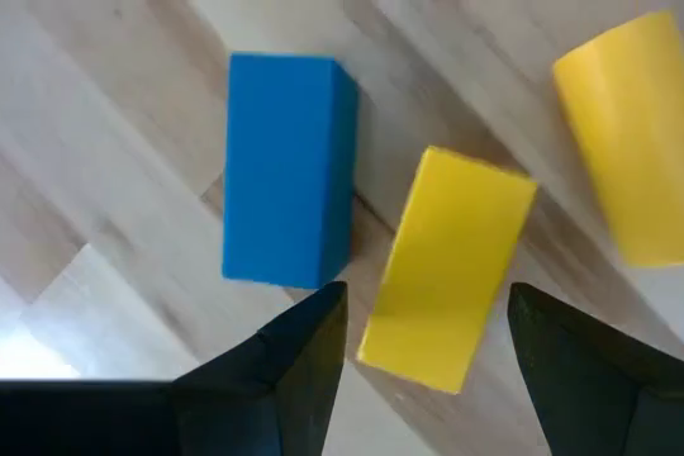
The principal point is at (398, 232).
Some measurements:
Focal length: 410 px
Give the position of the yellow cylinder in the camera frame (x right, y down, z forward), in metres.
[0.060, -0.023, 0.097]
